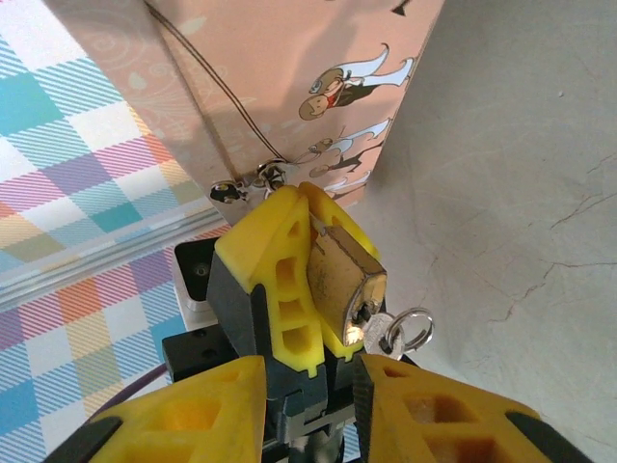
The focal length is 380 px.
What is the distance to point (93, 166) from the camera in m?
0.669

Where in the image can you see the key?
(374, 330)

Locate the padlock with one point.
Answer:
[339, 275]

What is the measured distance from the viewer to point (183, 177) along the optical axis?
81.2 centimetres

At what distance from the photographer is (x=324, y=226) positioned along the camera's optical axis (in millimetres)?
127

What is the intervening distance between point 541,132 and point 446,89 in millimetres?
49

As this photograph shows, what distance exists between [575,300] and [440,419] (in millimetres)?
107

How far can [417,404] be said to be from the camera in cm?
7.2

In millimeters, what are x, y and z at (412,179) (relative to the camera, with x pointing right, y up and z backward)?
(63, 31, -220)

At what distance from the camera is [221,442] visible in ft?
0.186

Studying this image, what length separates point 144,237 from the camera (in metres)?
0.938

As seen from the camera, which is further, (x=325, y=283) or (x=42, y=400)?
(x=42, y=400)

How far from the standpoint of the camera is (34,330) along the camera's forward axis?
859 mm

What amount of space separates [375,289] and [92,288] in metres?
0.962

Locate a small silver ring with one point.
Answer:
(413,328)

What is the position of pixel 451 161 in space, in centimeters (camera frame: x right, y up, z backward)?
(7.1, 3.4, -18.1)

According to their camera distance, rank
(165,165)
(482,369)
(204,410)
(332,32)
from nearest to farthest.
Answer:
(204,410) < (332,32) < (482,369) < (165,165)

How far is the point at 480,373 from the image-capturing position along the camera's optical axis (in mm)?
232

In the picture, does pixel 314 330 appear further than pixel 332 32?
Yes
